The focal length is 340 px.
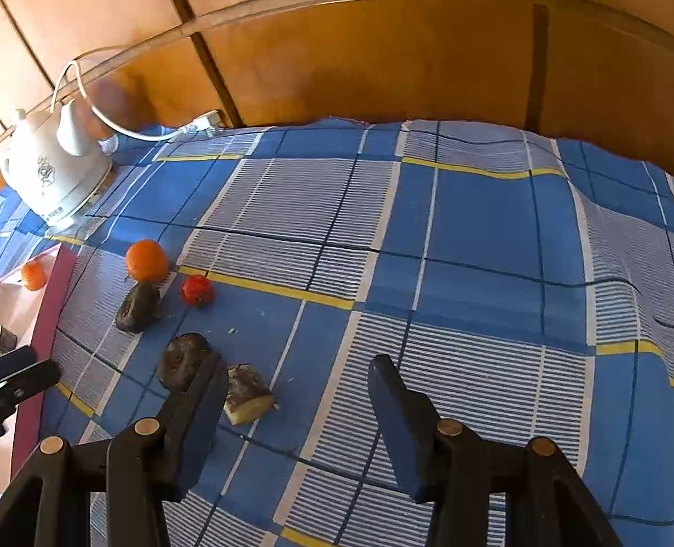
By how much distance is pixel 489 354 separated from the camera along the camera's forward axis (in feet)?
0.636

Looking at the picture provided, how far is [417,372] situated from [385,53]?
0.303 metres

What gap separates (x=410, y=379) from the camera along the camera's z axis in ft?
0.643

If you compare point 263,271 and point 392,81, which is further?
point 392,81

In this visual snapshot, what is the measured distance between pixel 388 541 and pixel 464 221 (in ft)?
0.748

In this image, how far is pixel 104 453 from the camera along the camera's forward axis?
6.1 cm

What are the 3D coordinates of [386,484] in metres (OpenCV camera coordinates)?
(0.031, 0.118, 0.161)

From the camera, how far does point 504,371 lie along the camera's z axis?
0.610 feet

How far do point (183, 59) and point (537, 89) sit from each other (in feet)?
1.399

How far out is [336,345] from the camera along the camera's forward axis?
216 millimetres

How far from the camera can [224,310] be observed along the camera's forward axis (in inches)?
9.75

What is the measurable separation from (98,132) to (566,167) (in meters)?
0.727

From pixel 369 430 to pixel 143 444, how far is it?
0.478ft

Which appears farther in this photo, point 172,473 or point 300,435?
point 300,435

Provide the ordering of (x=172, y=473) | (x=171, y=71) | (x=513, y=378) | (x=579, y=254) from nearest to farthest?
(x=172, y=473) → (x=513, y=378) → (x=579, y=254) → (x=171, y=71)

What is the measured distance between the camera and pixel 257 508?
160mm

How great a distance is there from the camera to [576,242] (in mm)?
209

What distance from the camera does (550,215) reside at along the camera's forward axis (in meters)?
0.233

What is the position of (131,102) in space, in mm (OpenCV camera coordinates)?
(-322, -279, 415)

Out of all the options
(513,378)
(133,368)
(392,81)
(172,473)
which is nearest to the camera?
(172,473)

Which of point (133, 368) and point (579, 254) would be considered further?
point (133, 368)

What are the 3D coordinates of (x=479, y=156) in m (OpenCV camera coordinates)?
(0.139, -0.110, 0.289)

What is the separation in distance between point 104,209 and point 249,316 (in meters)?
0.300
